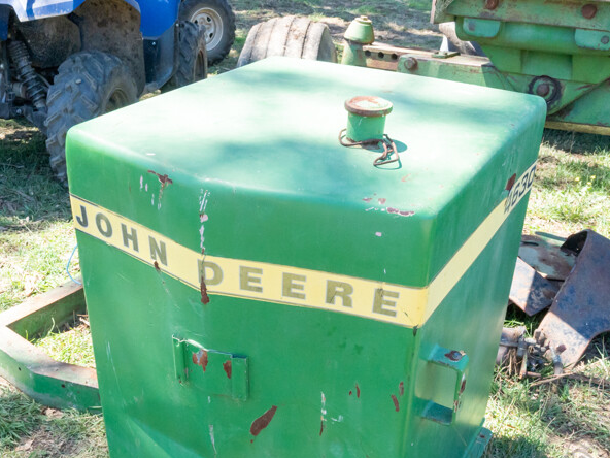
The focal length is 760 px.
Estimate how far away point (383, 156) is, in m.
1.804
